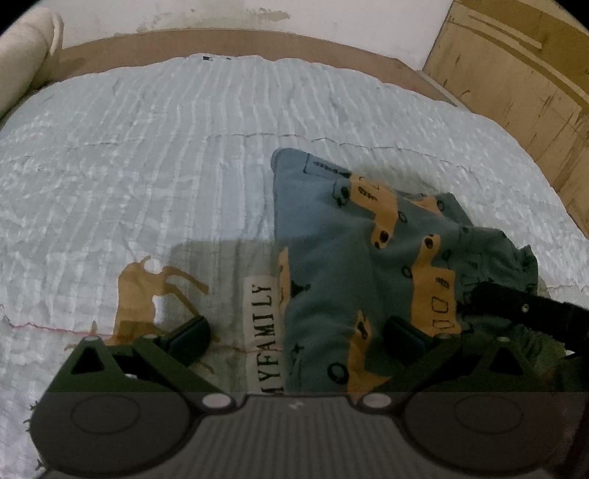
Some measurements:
Does the text label at (271, 332) sit beyond the 30 centimetres mark from the camera? Reply YES or NO.
NO.

Camera distance of the spot at (363, 129)? (Unit: centimeters)
~31.0 centimetres.

Locate the pale quilted bedspread and estimate the distance from the camera (centimeters).
(147, 166), 20.6 centimetres

Depth reading at the spot at (331, 386)? (Unit: centimeters)
~9.9 centimetres.

